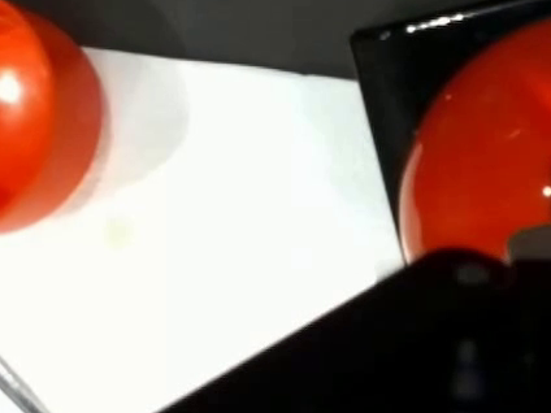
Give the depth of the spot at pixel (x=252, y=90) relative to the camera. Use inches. 11.8
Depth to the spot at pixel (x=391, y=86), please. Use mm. 217
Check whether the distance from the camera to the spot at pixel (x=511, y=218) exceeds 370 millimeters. No
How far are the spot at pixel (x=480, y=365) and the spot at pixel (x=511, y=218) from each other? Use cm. 7.3
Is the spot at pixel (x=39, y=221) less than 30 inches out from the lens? Yes
